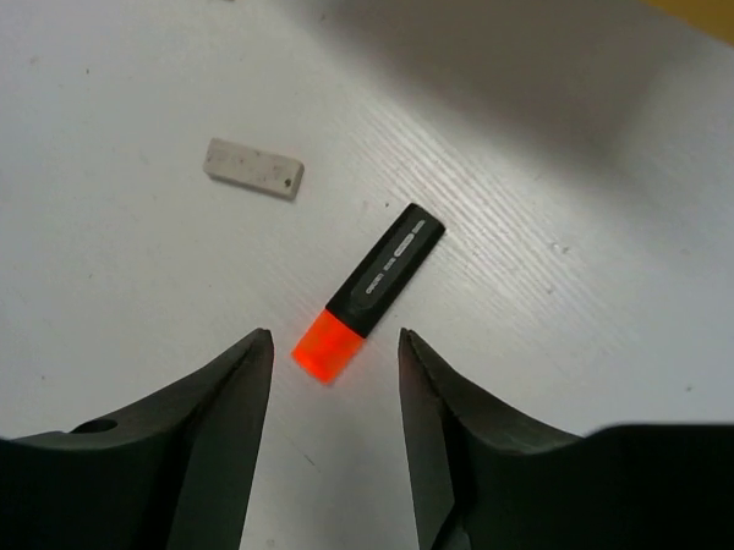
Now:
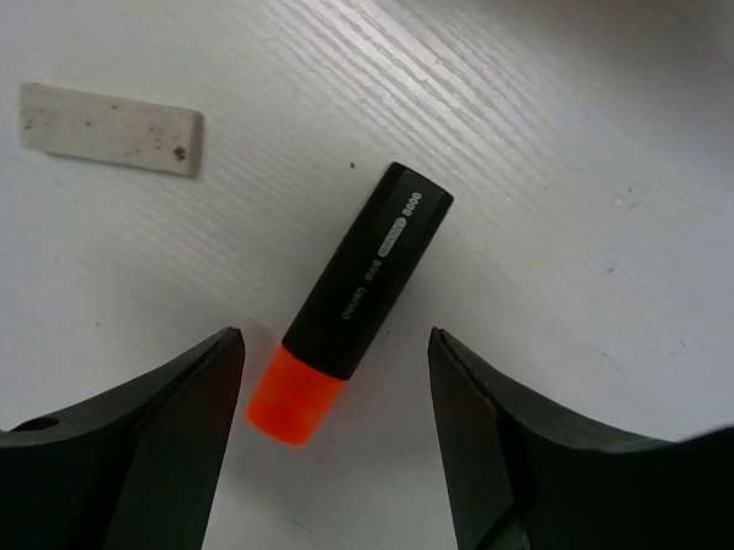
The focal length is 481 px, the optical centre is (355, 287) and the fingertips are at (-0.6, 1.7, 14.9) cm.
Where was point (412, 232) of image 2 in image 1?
[417, 243]
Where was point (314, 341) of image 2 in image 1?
[347, 307]
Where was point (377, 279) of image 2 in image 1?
[391, 270]
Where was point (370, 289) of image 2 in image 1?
[386, 275]
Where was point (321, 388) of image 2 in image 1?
[348, 341]
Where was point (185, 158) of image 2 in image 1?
[290, 185]
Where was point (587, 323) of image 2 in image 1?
[534, 327]
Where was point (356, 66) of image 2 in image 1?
[397, 149]
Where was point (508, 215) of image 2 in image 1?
[482, 247]
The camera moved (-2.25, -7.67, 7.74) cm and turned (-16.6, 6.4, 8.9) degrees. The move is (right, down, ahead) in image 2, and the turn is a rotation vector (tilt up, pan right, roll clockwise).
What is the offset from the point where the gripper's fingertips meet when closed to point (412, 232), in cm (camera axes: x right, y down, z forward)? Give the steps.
In image 1: (417, 243)
Lens distortion: small
Without the rotation = (417, 243) rotated by (16.6, -6.4, -8.9) degrees = (346, 90)
Parallax in y = 90 − 232 = -142 px
Pixels from centre = 90 − 287 = -197 px
Depth = (focal length × move down − pixels from centre × move ahead) ÷ parallax = (481 × (-7.67) − (-197) × 7.74) ÷ (-142) = (-3689.27 − (-1524.78)) ÷ (-142) = -2164.49 ÷ (-142) = 15.2 cm
Right of the camera = (x − centre x) × depth ÷ focal length = (412 − 355) × 15.2 ÷ 481 = 1.8 cm
Down from the camera = (y − centre y) × depth ÷ focal length = (232 − 287) × 15.2 ÷ 481 = -1.7 cm
Offset = (right, down, depth) − fingertips = (1.8, -1.7, 15.2) − (-0.6, 1.7, 14.9) = (2.4, -3.4, 0.3) cm
Between the fingers? no
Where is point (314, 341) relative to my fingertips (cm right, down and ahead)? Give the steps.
In image 1: (347, 307)
Lens distortion: small
Without the rotation = (347, 307) rotated by (16.6, -6.4, -8.9) degrees = (284, 171)
Parallax in y = 171 − 341 = -170 px
Pixels from centre = 171 − 287 = -116 px
Depth = (focal length × move down − pixels from centre × move ahead) ÷ parallax = (481 × (-7.67) − (-116) × 7.74) ÷ (-170) = (-3689.27 − (-897.84)) ÷ (-170) = -2791.43 ÷ (-170) = 16.4 cm
Right of the camera = (x − centre x) × depth ÷ focal length = (314 − 355) × 16.4 ÷ 481 = -1.4 cm
Down from the camera = (y − centre y) × depth ÷ focal length = (341 − 287) × 16.4 ÷ 481 = 1.8 cm
Offset = (right, down, depth) − fingertips = (-1.4, 1.8, 16.4) − (-0.6, 1.7, 14.9) = (-0.8, 0.1, 1.5) cm
Between the fingers? maybe
